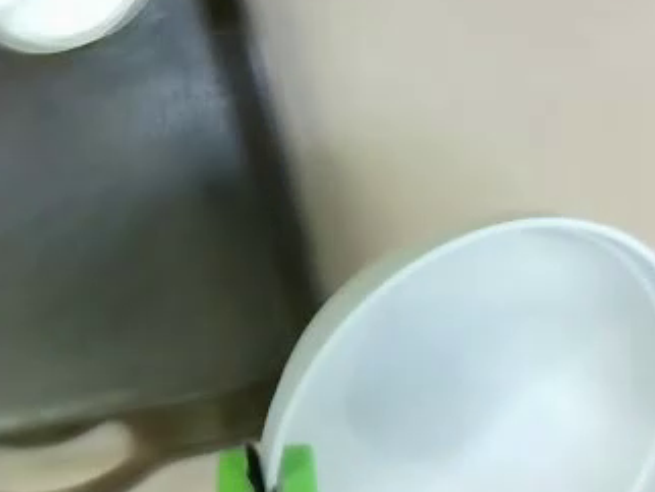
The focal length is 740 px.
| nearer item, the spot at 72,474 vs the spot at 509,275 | The spot at 509,275. |
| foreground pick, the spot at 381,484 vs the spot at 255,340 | The spot at 381,484. |
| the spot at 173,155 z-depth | 29.9 centimeters. |
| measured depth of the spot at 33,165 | 29.1 centimeters. |
